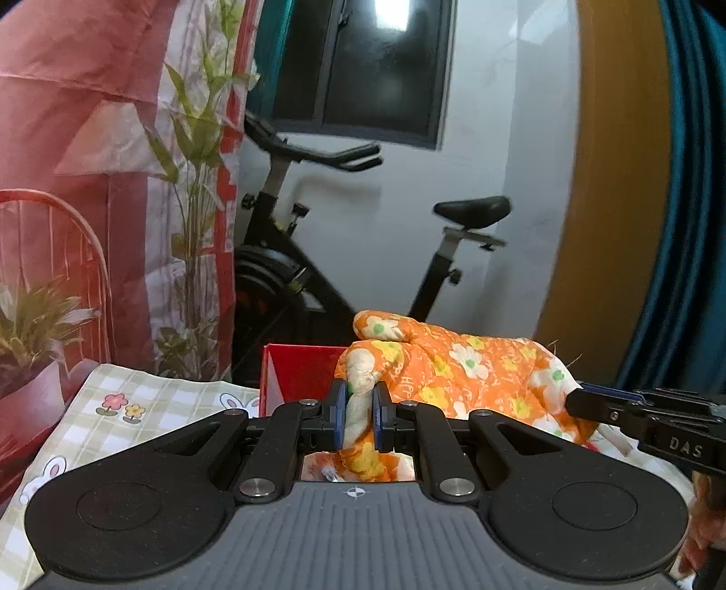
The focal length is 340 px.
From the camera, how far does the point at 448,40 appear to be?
3.479 ft

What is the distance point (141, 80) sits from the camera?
39.6 centimetres

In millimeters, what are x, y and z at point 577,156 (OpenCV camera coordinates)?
(530, -363, 635)

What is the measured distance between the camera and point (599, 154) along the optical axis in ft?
1.91

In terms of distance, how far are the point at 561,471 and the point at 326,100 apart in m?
1.52

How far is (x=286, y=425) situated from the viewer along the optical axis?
8.9cm

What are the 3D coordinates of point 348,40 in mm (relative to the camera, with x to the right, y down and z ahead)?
(-41, -1173, 1157)

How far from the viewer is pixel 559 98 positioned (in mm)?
733

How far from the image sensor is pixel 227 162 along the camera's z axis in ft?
2.61

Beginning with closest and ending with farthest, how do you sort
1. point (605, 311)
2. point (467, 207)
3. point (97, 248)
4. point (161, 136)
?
point (97, 248), point (161, 136), point (605, 311), point (467, 207)

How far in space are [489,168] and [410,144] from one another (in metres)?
0.32

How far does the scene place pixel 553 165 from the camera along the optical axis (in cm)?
82.3

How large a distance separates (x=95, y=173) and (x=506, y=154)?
1311 millimetres

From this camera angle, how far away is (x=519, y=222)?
1.05 m

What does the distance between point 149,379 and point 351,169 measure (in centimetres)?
97.6

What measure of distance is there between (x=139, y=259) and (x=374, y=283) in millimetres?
932

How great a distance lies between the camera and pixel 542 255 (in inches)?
34.63

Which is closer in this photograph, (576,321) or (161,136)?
(161,136)

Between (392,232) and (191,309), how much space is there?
803mm

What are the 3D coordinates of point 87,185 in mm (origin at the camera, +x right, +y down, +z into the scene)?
(-406, -183, 364)

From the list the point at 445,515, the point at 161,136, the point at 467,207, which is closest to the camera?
the point at 445,515

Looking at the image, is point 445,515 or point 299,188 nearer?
point 445,515

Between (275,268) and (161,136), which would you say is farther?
(275,268)
